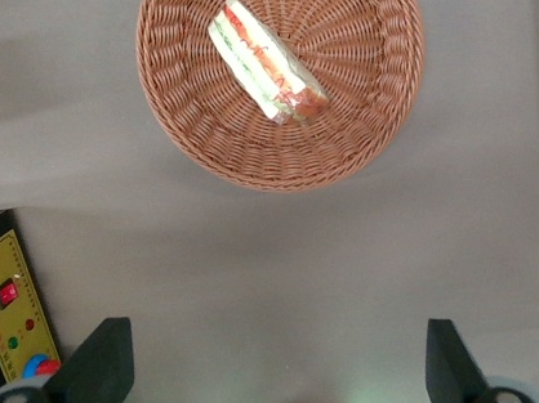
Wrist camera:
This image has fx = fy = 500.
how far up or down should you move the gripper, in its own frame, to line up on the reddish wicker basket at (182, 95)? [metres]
0.064 m up
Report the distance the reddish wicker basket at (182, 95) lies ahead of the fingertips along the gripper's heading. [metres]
approx. 0.403 m
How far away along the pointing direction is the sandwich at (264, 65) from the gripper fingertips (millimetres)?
approx. 321 mm
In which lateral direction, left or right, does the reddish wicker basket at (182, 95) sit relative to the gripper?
left
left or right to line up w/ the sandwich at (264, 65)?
left
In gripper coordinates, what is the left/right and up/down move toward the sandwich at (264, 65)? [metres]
0.038 m left / 0.095 m up
